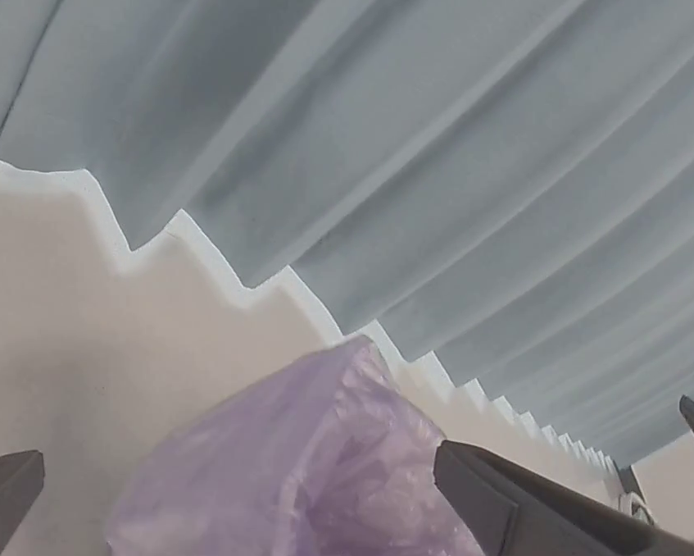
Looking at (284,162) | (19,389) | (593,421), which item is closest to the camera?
(19,389)

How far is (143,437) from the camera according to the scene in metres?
0.37

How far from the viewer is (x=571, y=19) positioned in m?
0.49

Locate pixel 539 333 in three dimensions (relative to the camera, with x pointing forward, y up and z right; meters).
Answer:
(0.868, -0.113, 0.395)

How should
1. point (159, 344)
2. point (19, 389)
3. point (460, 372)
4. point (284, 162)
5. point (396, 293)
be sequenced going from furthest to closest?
1. point (460, 372)
2. point (396, 293)
3. point (284, 162)
4. point (159, 344)
5. point (19, 389)

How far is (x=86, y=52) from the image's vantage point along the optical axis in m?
0.32

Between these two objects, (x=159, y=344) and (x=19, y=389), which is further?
(x=159, y=344)

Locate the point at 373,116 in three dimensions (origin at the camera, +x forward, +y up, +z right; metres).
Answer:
(0.474, 0.183, 0.035)

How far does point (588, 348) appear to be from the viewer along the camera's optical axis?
39.55 inches

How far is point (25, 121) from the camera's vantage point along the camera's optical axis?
0.34 meters

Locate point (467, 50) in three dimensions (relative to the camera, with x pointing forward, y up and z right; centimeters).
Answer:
(42.7, 23.8, 13.9)

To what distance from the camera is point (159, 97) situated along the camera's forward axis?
16.31 inches

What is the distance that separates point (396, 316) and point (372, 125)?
0.42 meters

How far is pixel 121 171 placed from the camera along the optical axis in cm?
45.4

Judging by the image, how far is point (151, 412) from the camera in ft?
1.30

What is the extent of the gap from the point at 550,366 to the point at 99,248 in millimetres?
1010

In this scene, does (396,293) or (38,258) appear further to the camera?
(396,293)

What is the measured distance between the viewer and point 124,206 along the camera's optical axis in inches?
17.98

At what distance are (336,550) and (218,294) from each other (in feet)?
1.26

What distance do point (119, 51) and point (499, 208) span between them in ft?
1.69

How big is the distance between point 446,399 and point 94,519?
776 millimetres

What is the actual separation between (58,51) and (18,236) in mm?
208
